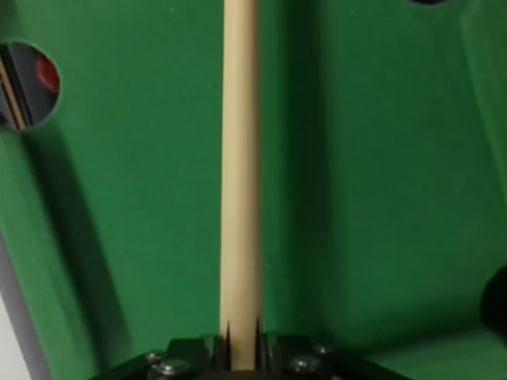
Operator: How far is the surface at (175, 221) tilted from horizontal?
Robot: about 2°
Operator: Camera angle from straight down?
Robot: about 11°
